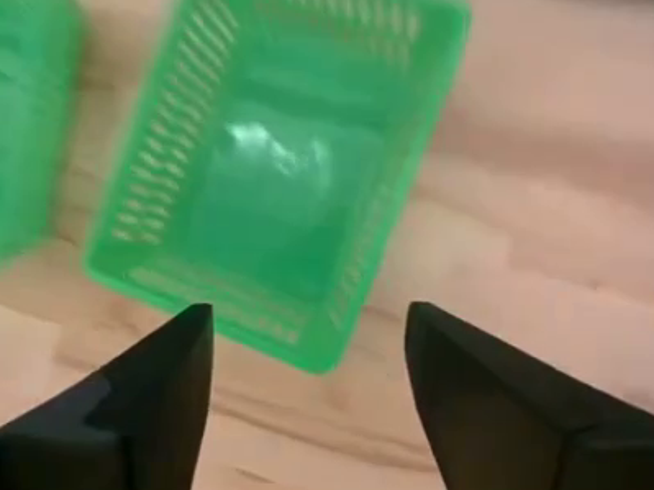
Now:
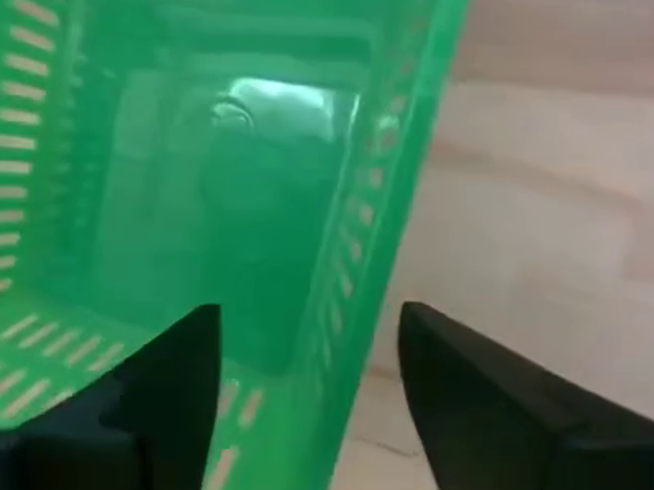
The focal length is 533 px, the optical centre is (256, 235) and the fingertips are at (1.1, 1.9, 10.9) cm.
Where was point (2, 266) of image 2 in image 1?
[158, 226]
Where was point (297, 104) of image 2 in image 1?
[335, 152]
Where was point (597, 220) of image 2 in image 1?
[493, 236]
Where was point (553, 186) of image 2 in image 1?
[469, 214]
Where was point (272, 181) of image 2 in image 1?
[316, 194]
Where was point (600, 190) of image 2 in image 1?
[495, 220]
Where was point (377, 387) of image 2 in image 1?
[367, 317]
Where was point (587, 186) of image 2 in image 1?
[488, 217]
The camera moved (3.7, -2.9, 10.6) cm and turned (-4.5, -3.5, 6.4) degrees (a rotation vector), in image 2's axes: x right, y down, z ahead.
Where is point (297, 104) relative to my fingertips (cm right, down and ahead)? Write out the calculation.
In image 1: (335, 152)
Lens distortion: small
Without the rotation = (335, 152) rotated by (4.5, 3.5, -6.4) degrees = (358, 97)
Disparity in x = 358 − 297 = 61 px
Pixels from centre = 358 − 256 = 102 px
Depth = (focal length × move right − pixels from centre × move ahead) ÷ disparity = (533 × 3.7 − 102 × 10.6) ÷ 61 = (1972.1 − 1081.2) ÷ 61 = 890.9 ÷ 61 = 14.6 cm
Right of the camera = (x − centre x) × depth ÷ focal length = (297 − 256) × 14.6 ÷ 533 = 1.1 cm
Down from the camera = (y − centre y) × depth ÷ focal length = (104 − 235) × 14.6 ÷ 533 = -3.6 cm
Offset = (right, down, depth) − fingertips = (1.1, -3.6, 14.6) − (1.1, 1.9, 10.9) = (0.0, -5.5, 3.7) cm
If I closed now, would that point be between the fingertips? no
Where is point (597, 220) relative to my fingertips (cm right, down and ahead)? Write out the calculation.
In image 1: (493, 236)
Lens distortion: small
Without the rotation = (493, 236) rotated by (4.5, 3.5, -6.4) degrees = (531, 164)
Disparity in x = 531 − 597 = -66 px
Pixels from centre = 531 − 256 = 275 px
Depth = (focal length × move right − pixels from centre × move ahead) ÷ disparity = (533 × 3.7 − 275 × 10.6) ÷ (-66) = (1972.1 − 2915) ÷ (-66) = -942.9 ÷ (-66) = 14.3 cm
Right of the camera = (x − centre x) × depth ÷ focal length = (597 − 256) × 14.3 ÷ 533 = 9.1 cm
Down from the camera = (y − centre y) × depth ÷ focal length = (220 − 235) × 14.3 ÷ 533 = -0.4 cm
Offset = (right, down, depth) − fingertips = (9.1, -0.4, 14.3) − (1.1, 1.9, 10.9) = (8.0, -2.3, 3.4) cm
If I closed now, would that point be between the fingertips? no
